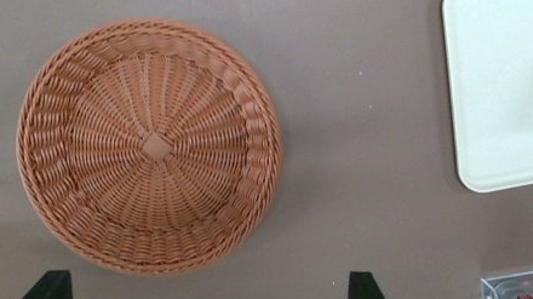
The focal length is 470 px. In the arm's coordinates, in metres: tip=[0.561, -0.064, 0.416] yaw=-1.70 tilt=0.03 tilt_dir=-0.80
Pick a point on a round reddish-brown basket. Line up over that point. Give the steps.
Round reddish-brown basket: at (150, 134)
Where the gripper would land: (231, 124)
Gap right in the picture ≈ -0.096 m
Gap up in the picture ≈ -0.012 m
Picture right, in the arm's axes = (cos(yaw), sin(yaw)) = (cos(-1.70), sin(-1.70)) = (-0.129, -0.992)
Picture up, in the arm's axes = (-sin(yaw), cos(yaw)) = (0.992, -0.129)
Move = gap right * picture right + gap up * picture up = -0.096 * (-0.129, -0.992) + (-0.012) * (0.992, -0.129) = (0.000, 0.097) m
New position = tip + move = (0.561, -0.064) + (0.000, 0.097) = (0.561, 0.033) m
Distance to move = sqrt(0.000^2 + 0.097^2) = 0.097 m
Lined up already (within 0.02 m)? 0.097 >= 0.02, so no
